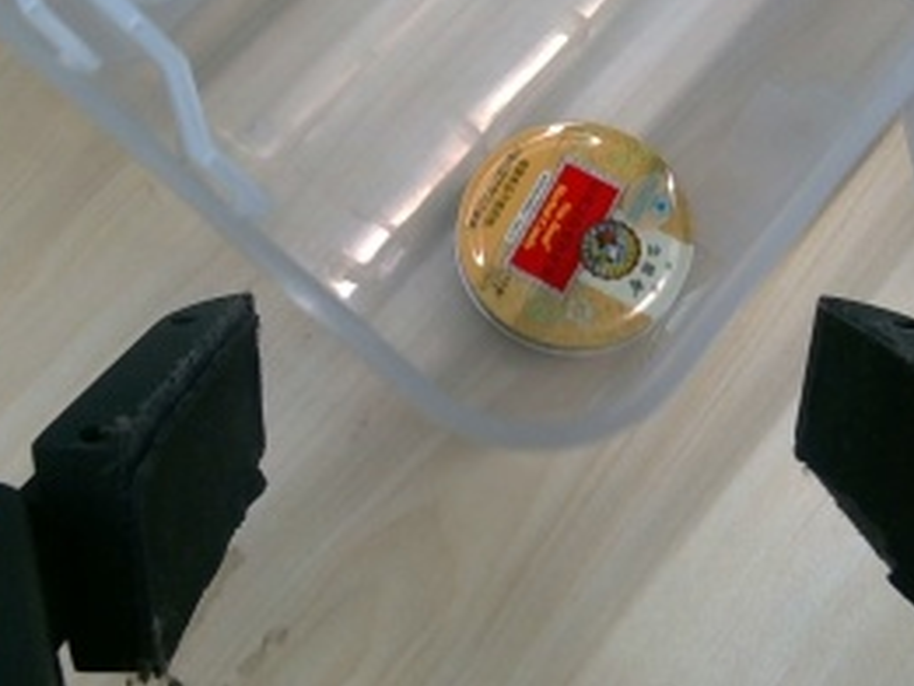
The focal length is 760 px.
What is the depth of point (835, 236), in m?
0.247
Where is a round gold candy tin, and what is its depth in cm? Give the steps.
Position in the image: (572, 222)
Edges: (457, 238), (691, 238)
Apparent size = 691 - 457 = 234 px
Physical size ≈ 6.8 cm
Distance from the camera = focal length * physical size / apparent size = 760 * 6.8 / 234 = 22.1 cm
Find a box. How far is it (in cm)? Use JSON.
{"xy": [313, 29], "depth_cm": 27.0}
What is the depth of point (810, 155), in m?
0.253
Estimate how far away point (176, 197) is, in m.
0.258
